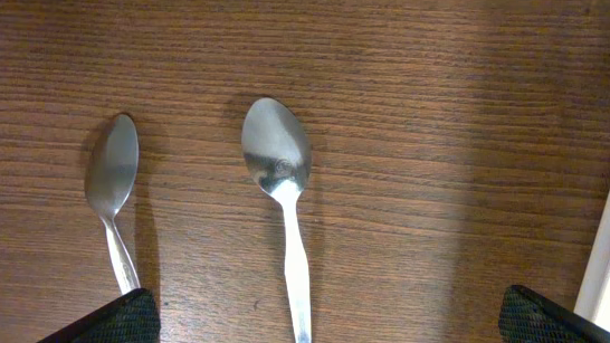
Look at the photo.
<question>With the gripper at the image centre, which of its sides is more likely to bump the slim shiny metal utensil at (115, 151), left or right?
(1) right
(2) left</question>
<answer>2</answer>
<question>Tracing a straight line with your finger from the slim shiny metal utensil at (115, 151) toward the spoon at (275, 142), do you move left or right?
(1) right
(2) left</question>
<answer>1</answer>
